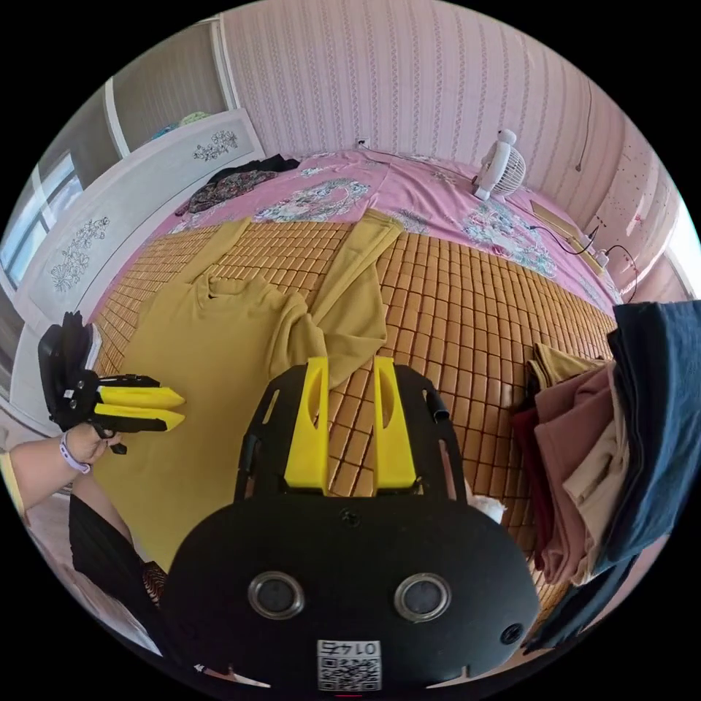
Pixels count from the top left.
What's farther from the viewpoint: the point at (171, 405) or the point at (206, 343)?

the point at (206, 343)

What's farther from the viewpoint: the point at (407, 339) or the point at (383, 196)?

the point at (383, 196)

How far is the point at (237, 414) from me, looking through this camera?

26.8 cm

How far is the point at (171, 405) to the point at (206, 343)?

13.0 cm

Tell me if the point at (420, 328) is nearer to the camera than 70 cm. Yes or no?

yes

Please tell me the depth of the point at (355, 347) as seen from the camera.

30.0 cm

